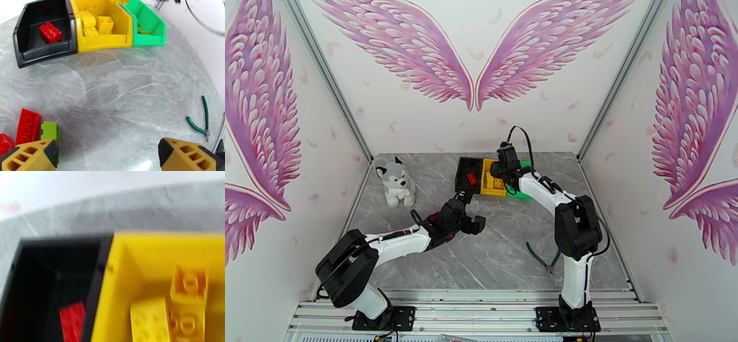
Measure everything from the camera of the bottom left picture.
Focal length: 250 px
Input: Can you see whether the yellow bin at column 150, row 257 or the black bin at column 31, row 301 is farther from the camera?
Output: the black bin
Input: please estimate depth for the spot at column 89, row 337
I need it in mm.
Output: approx. 181 millimeters
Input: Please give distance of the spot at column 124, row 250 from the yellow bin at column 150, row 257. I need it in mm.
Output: approx. 27 millimeters
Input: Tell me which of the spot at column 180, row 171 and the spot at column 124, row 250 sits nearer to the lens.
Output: the spot at column 124, row 250
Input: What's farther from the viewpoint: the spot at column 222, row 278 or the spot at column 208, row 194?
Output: the spot at column 208, row 194
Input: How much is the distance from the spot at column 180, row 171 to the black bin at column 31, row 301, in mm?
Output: approx. 246 millimeters
